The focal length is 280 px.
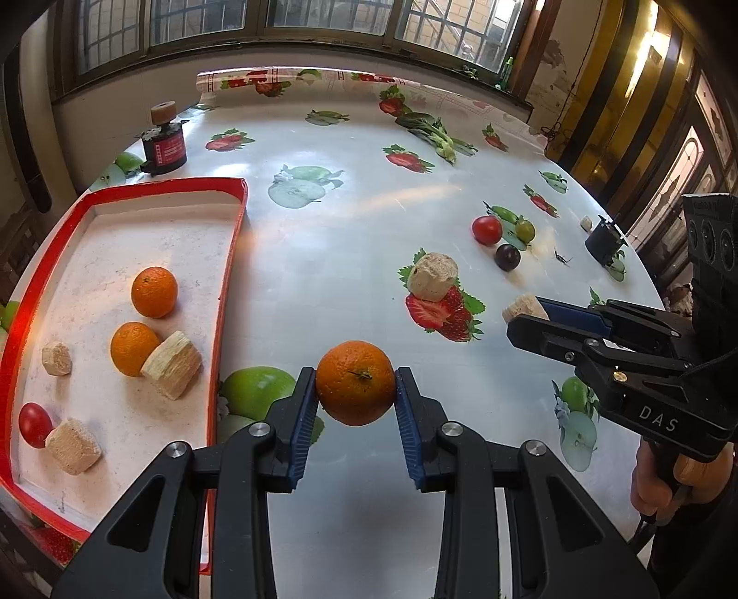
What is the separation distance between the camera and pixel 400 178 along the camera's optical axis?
1.099 feet

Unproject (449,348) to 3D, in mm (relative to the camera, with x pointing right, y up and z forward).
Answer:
(71, -34, 202)

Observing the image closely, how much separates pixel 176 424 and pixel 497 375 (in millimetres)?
225

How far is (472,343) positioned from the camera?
20.7cm

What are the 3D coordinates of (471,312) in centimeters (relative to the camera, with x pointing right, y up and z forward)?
(9.9, -0.9, 22.5)

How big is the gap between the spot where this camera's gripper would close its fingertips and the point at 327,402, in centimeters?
2.5

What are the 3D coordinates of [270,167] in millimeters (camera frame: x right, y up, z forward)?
(-101, 163, 306)

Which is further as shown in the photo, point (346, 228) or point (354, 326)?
point (346, 228)

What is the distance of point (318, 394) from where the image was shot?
0.11 metres

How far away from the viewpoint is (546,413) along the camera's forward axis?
17.9cm

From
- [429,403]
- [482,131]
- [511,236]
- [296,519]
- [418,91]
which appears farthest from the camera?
[482,131]

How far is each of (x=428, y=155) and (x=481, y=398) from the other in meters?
0.38

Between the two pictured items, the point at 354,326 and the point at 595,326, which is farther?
the point at 354,326

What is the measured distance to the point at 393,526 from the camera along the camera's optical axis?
0.12 meters

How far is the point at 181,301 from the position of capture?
182 mm

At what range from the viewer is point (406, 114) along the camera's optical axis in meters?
0.48

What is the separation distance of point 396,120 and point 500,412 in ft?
1.77

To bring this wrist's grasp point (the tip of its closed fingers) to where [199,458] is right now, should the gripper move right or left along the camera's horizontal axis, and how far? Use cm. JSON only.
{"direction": "left", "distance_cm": 4.7}

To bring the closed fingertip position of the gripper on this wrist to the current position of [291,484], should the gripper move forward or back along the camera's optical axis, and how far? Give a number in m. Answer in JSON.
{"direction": "back", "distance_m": 0.064}

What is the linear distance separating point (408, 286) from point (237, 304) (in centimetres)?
13.2

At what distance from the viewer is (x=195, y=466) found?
64 mm

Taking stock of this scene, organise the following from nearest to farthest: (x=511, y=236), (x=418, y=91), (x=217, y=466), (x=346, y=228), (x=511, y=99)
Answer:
(x=217, y=466) → (x=346, y=228) → (x=511, y=236) → (x=418, y=91) → (x=511, y=99)

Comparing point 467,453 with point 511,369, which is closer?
point 467,453

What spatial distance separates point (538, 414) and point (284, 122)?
0.53 m

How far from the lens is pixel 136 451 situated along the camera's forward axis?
0.378ft

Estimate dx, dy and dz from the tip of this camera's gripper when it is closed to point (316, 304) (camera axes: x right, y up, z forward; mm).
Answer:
(-27, 33, 73)

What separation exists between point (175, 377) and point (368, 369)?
4.27 inches
